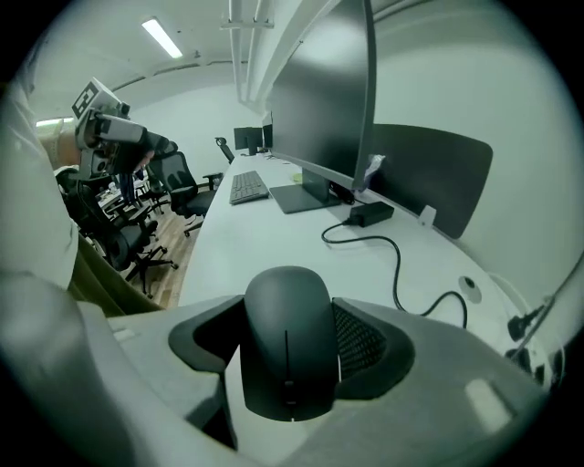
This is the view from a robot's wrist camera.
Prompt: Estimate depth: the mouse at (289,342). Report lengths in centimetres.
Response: 6.3 centimetres.

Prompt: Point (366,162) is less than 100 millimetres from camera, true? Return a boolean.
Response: False

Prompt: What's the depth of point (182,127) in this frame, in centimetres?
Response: 237.5 centimetres or so.

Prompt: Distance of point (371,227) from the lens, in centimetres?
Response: Looks like 30.4 centimetres.

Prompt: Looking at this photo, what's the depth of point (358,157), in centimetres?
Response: The camera is 15.3 centimetres from point (358,157).

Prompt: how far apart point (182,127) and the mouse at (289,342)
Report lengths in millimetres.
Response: My estimate is 4303 millimetres.

